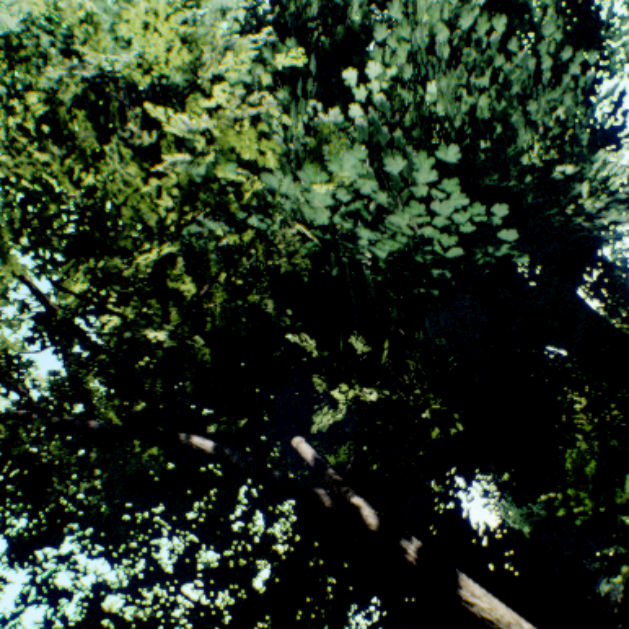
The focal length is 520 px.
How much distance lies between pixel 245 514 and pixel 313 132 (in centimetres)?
1182

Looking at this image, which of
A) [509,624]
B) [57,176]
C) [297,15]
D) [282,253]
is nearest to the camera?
[509,624]

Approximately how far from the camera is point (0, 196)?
7.94 metres

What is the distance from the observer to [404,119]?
1710 centimetres

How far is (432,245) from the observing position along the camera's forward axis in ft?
39.0

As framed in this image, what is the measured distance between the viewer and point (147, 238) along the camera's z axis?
13871mm

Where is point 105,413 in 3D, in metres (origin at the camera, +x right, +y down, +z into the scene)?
(-4.07, 2.05, 11.10)

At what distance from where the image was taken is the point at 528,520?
59656 mm

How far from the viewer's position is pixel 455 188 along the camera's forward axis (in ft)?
36.7

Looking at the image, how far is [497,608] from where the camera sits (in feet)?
22.1

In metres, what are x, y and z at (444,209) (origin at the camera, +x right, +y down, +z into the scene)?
(3.05, -2.36, 11.93)

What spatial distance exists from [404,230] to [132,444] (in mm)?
7942

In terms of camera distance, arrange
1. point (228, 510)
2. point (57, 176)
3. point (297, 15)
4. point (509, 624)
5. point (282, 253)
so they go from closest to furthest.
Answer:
1. point (509, 624)
2. point (282, 253)
3. point (57, 176)
4. point (228, 510)
5. point (297, 15)

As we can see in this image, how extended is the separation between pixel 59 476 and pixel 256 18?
21.2m

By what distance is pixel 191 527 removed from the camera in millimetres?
15897

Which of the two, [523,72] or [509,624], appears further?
[523,72]

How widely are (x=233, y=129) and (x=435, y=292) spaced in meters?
7.24

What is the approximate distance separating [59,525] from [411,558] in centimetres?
736

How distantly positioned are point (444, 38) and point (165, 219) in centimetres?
1178

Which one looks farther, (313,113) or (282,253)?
(313,113)

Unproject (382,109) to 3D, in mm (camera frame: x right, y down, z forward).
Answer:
(1952, -5395, 14520)

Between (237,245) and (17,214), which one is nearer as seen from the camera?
(237,245)

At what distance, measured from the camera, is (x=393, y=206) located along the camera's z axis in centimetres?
1395
